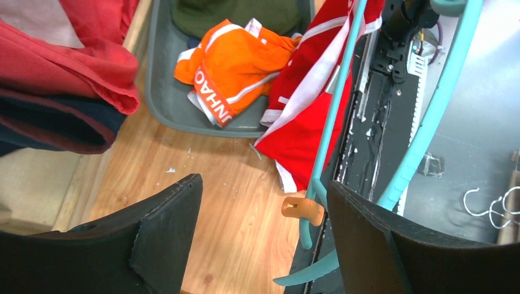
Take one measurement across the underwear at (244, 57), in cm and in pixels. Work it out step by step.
Real span ≈ 17.9 cm
Opposite edges: (190, 100), (275, 33)
Span in the image = √((275 − 190)² + (100 − 33)²) = 108 px
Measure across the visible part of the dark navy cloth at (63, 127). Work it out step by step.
Real span ≈ 4.9 cm
Opposite edges: (63, 94), (63, 150)
Span in the image = 150 − 94 = 56 px
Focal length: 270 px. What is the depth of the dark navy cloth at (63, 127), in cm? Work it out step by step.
Distance from the camera = focal length × real span ÷ span in the image = 270 × 4.9 ÷ 56 = 23.6 cm
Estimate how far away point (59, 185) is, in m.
0.384
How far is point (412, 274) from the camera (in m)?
0.062
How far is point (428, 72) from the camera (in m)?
0.531
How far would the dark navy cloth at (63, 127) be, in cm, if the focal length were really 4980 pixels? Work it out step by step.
Distance from the camera = focal length × real span ÷ span in the image = 4980 × 4.9 ÷ 56 = 435.8 cm
